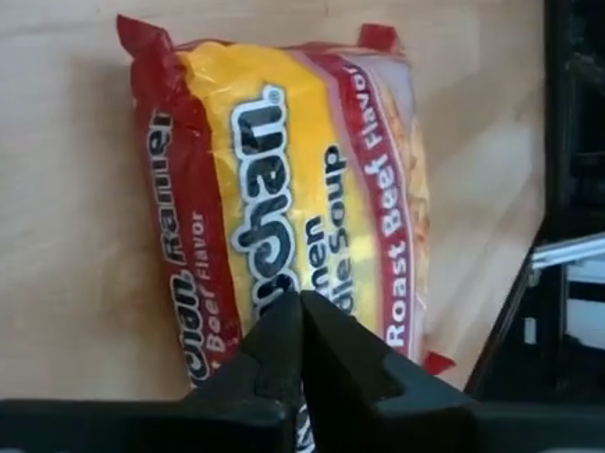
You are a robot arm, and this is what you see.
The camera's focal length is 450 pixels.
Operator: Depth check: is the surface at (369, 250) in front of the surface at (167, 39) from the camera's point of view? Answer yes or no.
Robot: No
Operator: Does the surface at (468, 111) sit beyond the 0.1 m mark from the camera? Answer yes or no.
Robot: Yes
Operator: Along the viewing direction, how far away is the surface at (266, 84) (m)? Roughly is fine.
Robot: Looks like 0.10 m.
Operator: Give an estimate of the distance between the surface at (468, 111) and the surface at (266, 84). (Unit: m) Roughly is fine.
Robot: I get 0.27 m.
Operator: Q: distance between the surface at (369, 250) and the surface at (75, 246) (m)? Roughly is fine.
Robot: They're about 0.08 m apart.
